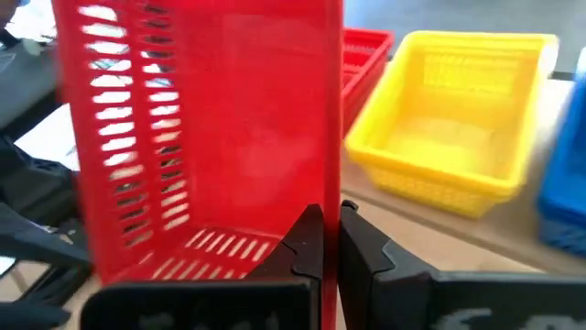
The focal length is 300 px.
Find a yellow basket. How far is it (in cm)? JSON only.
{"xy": [440, 137], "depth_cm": 29.6}
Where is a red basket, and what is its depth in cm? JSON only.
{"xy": [214, 115], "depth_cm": 17.1}
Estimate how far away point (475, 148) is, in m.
0.279
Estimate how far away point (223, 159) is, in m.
0.174
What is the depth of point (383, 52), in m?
0.308
